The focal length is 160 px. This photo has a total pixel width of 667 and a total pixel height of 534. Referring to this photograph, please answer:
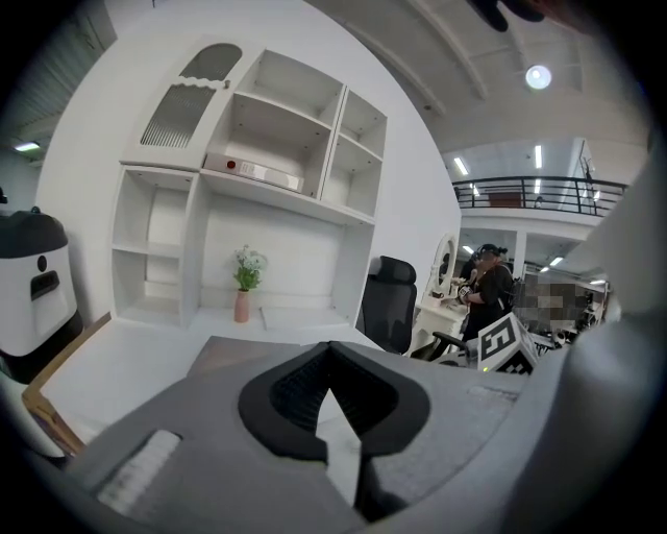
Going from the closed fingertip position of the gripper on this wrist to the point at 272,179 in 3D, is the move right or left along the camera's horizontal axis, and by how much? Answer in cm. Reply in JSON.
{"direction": "left", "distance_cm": 20.6}

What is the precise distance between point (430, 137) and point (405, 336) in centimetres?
211.3

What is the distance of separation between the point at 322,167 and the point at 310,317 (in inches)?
26.31

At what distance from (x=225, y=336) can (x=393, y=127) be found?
5.586 ft

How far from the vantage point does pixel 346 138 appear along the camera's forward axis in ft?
1.833

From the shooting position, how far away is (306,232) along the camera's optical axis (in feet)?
2.666

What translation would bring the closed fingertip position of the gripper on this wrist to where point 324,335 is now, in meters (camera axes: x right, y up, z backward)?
(-0.045, -0.246, -0.519)

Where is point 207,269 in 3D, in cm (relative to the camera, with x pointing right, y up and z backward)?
(-56.3, -2.3, -59.7)

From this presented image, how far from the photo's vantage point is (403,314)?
1.122 meters

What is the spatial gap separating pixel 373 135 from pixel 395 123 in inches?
23.02

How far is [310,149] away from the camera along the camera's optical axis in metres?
0.679

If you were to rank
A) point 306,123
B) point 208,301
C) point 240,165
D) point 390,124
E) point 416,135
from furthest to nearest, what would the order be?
point 416,135
point 390,124
point 208,301
point 306,123
point 240,165

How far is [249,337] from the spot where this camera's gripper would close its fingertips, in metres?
0.527

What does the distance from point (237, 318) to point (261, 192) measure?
0.500 m

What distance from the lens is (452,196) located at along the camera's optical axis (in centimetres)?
176.8

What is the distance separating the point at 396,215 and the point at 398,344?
98.2cm

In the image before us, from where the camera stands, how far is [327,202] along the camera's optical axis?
577mm

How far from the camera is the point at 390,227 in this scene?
1114mm

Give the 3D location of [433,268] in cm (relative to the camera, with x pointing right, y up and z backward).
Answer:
(114.9, -4.8, -163.7)

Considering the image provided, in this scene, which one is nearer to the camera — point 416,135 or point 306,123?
point 306,123

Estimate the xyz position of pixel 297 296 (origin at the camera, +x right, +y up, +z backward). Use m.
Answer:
(-0.194, -0.176, -0.831)

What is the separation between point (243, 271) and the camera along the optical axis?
1.819ft

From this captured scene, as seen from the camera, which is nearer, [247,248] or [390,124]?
[247,248]

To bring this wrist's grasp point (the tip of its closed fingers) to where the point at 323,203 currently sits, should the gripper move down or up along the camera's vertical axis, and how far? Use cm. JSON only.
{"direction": "up", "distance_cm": 28.1}

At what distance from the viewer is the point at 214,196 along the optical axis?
55.7cm

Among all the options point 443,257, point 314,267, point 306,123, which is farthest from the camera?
point 443,257

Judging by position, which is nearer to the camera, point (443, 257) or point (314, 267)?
point (314, 267)
